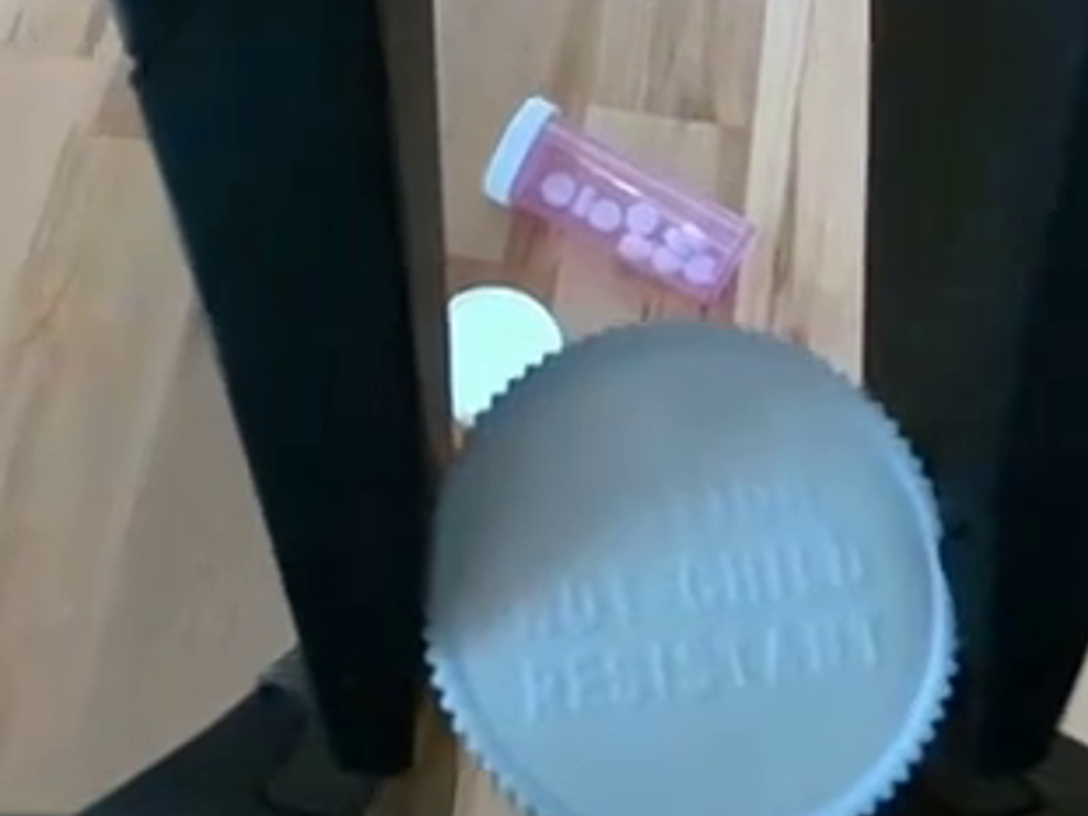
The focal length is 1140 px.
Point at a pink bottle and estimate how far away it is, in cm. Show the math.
Location: (561, 176)
Edge pixels: (500, 140), (738, 259)
Size in pixels = √((738 − 500)² + (259 − 140)²) = 266 px
Actual size ≈ 6.5 cm
Distance from the camera = focal length × actual size / size in pixels = 1140 × 6.5 / 266 = 27.9 cm
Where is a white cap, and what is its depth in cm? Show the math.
Location: (690, 604)
Edge pixels: (495, 404), (888, 798)
Size in pixels = √((888 − 495)² + (798 − 404)²) = 556 px
Actual size ≈ 3.1 cm
Distance from the camera = focal length × actual size / size in pixels = 1140 × 3.1 / 556 = 6.4 cm
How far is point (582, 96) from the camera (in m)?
0.306
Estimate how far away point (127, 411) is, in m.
0.274
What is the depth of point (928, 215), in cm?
7.0
